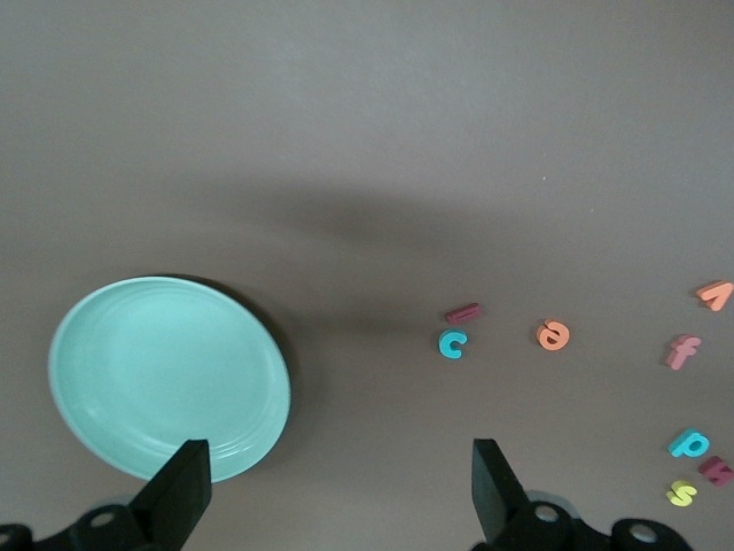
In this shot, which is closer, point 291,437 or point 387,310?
point 387,310

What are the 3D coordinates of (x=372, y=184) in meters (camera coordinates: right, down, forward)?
(0.001, -0.074, 0.343)

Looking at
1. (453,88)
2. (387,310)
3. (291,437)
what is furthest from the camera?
(291,437)

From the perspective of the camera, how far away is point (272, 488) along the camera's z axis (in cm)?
43.2

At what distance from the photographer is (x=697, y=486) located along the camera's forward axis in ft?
1.415

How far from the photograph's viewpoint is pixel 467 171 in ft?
1.117

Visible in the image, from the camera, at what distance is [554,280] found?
0.368 m

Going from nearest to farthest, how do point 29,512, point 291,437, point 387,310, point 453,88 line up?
point 453,88 < point 387,310 < point 291,437 < point 29,512

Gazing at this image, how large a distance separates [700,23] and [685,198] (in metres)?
0.122

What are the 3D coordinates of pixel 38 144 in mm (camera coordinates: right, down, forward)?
(-252, -103, 334)

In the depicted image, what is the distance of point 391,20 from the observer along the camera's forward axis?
308 mm

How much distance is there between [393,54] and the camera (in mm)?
315

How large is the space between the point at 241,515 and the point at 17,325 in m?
0.271

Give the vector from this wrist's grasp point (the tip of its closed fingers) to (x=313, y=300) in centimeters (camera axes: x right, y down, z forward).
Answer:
(-3.7, -4.6, 20.8)

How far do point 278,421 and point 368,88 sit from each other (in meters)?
0.279

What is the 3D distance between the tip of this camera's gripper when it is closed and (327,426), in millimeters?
258

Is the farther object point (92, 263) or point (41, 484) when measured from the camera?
point (41, 484)

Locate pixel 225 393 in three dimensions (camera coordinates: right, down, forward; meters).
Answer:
(-0.128, 0.100, 0.392)

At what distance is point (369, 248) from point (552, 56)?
7.57 inches

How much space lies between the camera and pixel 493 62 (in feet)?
1.039

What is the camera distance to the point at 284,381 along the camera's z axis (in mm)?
369

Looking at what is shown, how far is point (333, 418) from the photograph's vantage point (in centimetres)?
40.8

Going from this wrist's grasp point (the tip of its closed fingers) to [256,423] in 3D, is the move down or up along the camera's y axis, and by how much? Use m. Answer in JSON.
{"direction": "down", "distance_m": 0.065}

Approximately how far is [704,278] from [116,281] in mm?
474

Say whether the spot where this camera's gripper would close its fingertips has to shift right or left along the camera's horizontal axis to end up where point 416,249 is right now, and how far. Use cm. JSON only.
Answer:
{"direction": "right", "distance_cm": 4.8}

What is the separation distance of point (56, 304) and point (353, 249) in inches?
10.14

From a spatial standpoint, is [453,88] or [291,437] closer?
[453,88]
